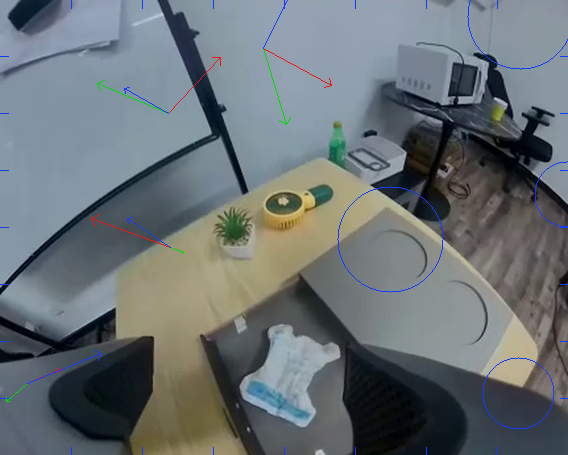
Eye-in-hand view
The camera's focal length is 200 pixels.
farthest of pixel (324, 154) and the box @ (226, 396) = pixel (324, 154)
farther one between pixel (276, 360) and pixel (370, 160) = pixel (370, 160)
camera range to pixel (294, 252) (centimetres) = 34
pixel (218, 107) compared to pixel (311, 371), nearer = pixel (311, 371)
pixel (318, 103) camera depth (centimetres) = 95
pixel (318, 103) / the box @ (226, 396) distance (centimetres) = 115
